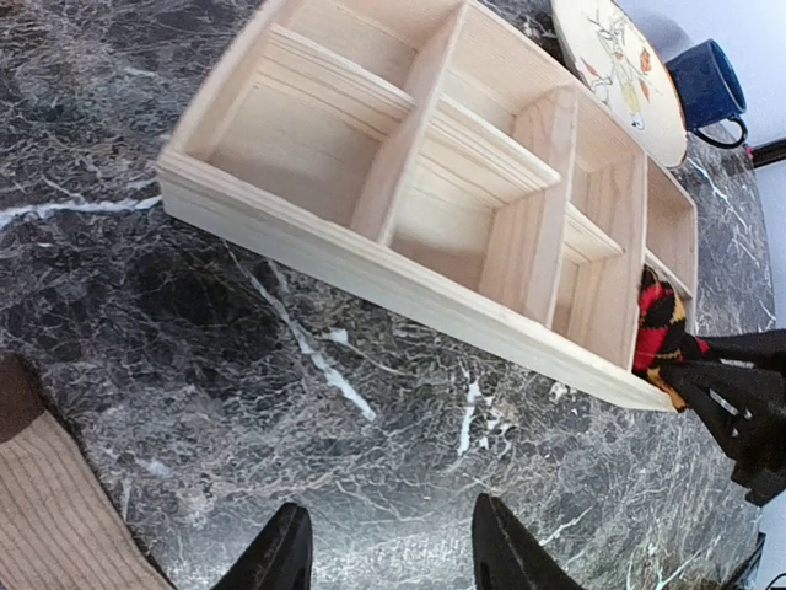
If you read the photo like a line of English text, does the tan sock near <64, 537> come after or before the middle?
before
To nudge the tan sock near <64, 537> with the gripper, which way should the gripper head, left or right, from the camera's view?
left
